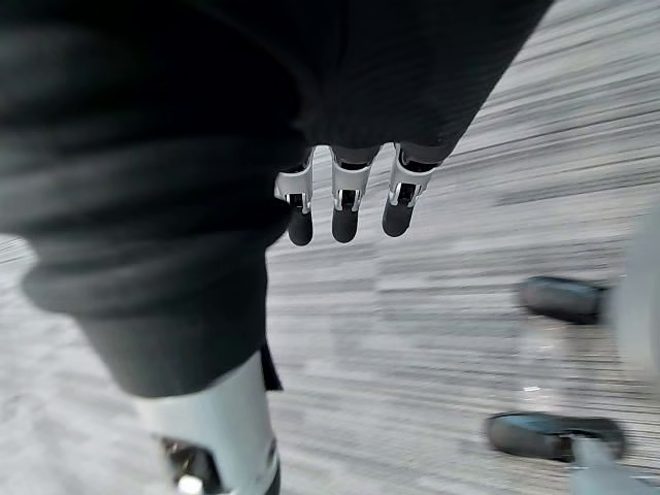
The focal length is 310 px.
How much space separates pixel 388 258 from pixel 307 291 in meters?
0.201

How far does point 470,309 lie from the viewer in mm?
568

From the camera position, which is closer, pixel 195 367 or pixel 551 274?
pixel 195 367

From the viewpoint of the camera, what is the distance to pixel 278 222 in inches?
2.52

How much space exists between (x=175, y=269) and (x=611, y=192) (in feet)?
2.166

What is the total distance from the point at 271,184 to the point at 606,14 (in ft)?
2.571

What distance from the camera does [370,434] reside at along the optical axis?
2.085ft

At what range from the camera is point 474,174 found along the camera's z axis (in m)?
0.579

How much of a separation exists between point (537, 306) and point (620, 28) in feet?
1.601

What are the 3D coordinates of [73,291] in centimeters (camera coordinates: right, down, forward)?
(-4.1, 0.5, 5.2)

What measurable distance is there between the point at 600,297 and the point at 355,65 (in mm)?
596

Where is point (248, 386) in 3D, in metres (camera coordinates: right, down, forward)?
(-0.016, 0.027, 0.067)

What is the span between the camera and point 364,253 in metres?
0.662

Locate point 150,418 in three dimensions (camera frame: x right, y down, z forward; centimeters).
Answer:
(-3.4, 3.1, 6.2)

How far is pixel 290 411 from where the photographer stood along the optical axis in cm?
72.2

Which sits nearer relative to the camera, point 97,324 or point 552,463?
point 97,324

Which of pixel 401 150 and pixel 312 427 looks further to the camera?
pixel 312 427

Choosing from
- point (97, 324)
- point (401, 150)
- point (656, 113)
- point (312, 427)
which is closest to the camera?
point (97, 324)

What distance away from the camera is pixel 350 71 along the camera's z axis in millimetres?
63

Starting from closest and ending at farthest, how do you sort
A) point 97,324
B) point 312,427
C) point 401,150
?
point 97,324
point 401,150
point 312,427

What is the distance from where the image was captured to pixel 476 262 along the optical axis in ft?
1.857

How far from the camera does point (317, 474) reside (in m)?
0.683

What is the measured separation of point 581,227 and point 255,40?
62.8 cm
